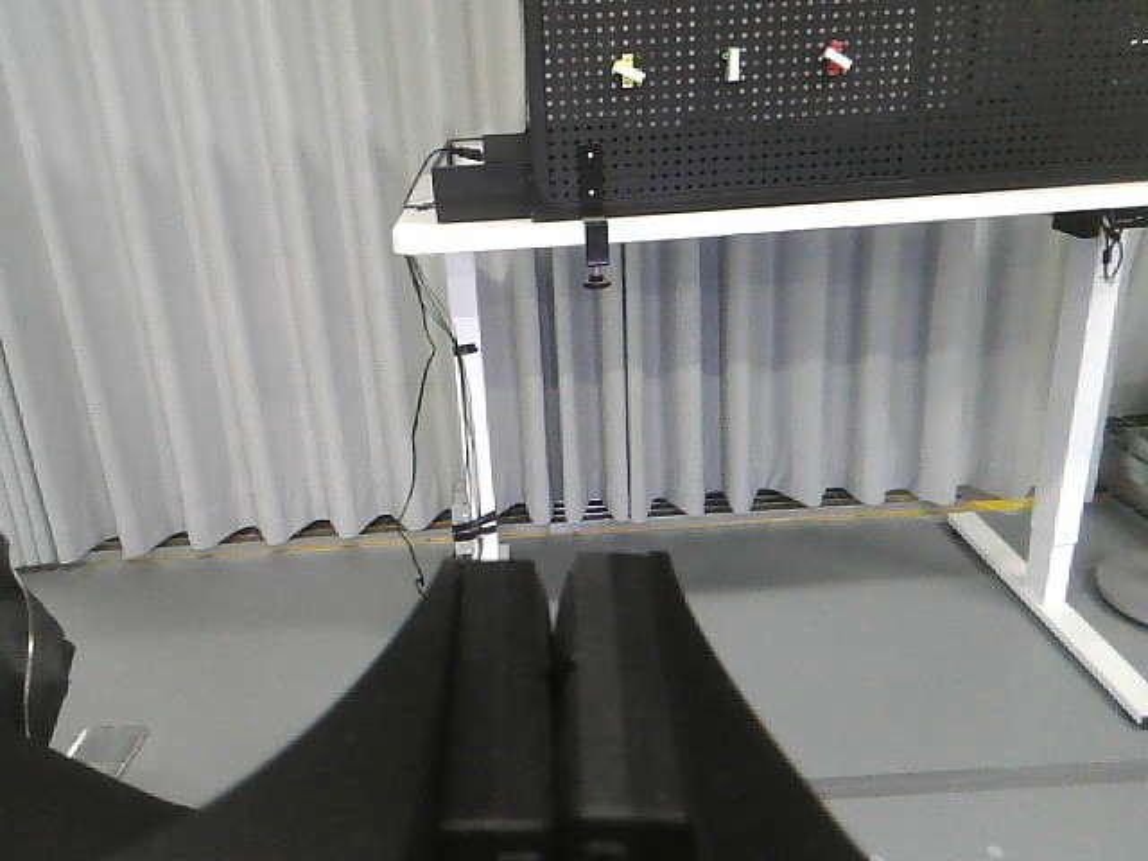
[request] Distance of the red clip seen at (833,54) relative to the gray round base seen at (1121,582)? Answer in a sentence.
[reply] The straight-line distance between the gray round base seen at (1121,582) and the red clip seen at (833,54) is 1280 millimeters.
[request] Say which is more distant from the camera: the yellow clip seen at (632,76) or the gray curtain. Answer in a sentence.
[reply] In terms of distance to the camera, between the yellow clip seen at (632,76) and the gray curtain the larger belongs to the gray curtain.
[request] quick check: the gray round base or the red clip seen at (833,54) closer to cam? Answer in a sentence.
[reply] Between the red clip seen at (833,54) and the gray round base, the nearer to the camera turns out to be the red clip.
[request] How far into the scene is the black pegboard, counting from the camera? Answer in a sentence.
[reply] The distance from the camera to the black pegboard is 1089 millimeters.
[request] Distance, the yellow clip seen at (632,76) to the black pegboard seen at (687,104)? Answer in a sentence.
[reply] The direct distance between the yellow clip seen at (632,76) and the black pegboard seen at (687,104) works out to 81 millimeters.
